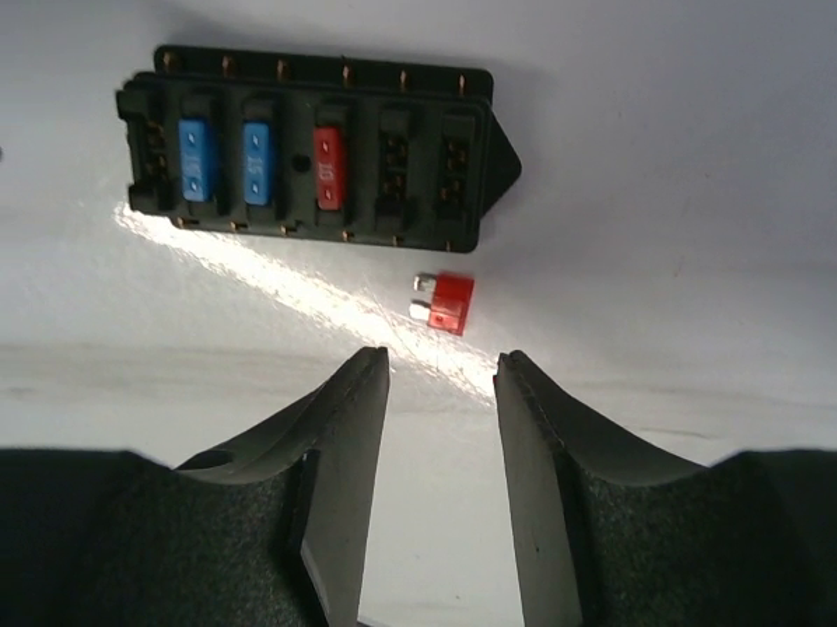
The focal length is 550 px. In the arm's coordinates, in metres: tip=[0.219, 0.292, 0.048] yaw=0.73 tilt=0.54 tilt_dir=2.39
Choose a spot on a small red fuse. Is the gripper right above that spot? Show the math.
Small red fuse: at (452, 290)
Spot straight below the gripper: (440, 314)
Gap right in the picture ~ 0.004 m
Gap up in the picture ~ 0.007 m
Picture right, in the arm's axes = (cos(yaw), sin(yaw)) = (cos(0.73), sin(0.73)) = (0.745, 0.667)
Picture up, in the arm's axes = (-sin(yaw), cos(yaw)) = (-0.667, 0.745)
Move = gap right * picture right + gap up * picture up = 0.004 * (0.745, 0.667) + 0.007 * (-0.667, 0.745) = (-0.002, 0.008) m
Goal = tip + move = (0.219, 0.292) + (-0.002, 0.008) = (0.217, 0.300) m
Length of the move = sqrt((-0.002)**2 + 0.008**2) = 0.008 m
Lined up (within 0.02 m)? 0.008 < 0.02, so yes
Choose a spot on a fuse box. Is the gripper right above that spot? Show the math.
Fuse box: at (305, 147)
Spot straight below the gripper: (440, 314)
Gap right in the picture ~ -0.033 m
Gap up in the picture ~ 0.055 m
Picture right, in the arm's axes = (cos(yaw), sin(yaw)) = (cos(0.73), sin(0.73)) = (0.745, 0.667)
Picture up, in the arm's axes = (-sin(yaw), cos(yaw)) = (-0.667, 0.745)
Move = gap right * picture right + gap up * picture up = -0.033 * (0.745, 0.667) + 0.055 * (-0.667, 0.745) = (-0.061, 0.019) m
Goal = tip + move = (0.219, 0.292) + (-0.061, 0.019) = (0.158, 0.311) m
Length of the move = sqrt((-0.061)**2 + 0.019**2) = 0.064 m
Lined up (within 0.02 m)? 0.064 >= 0.02, so no
